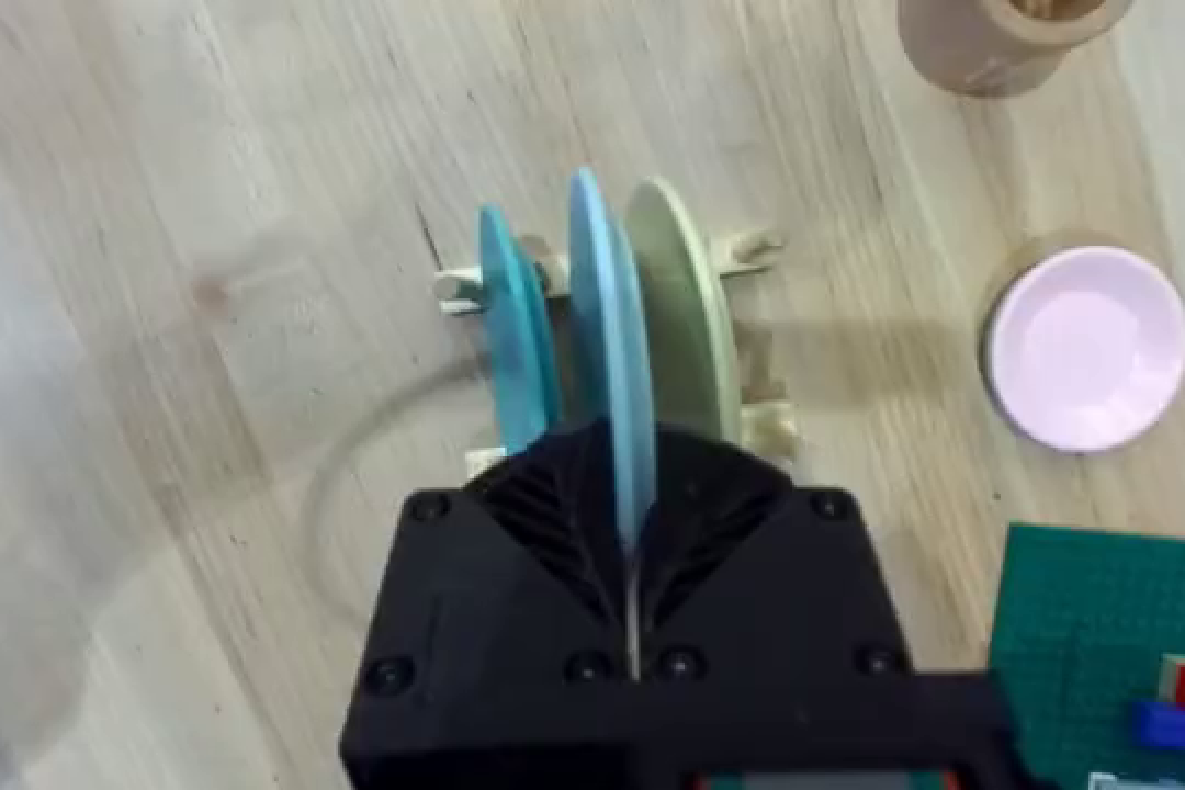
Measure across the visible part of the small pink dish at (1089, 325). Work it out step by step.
Physical size ≈ 8.0 cm
Edges: (1087, 246), (1087, 450)
Size in pixels = 450 − 246 = 204 px
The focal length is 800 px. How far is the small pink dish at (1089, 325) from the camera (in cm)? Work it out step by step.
Depth = focal length × physical size ÷ size in pixels = 800 × 8.0 ÷ 204 = 31.4 cm
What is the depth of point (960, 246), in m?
0.32
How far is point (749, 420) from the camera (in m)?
0.31
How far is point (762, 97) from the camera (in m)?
0.31
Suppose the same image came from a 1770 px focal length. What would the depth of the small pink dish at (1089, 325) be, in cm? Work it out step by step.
Depth = focal length × physical size ÷ size in pixels = 1770 × 8.0 ÷ 204 = 69.4 cm
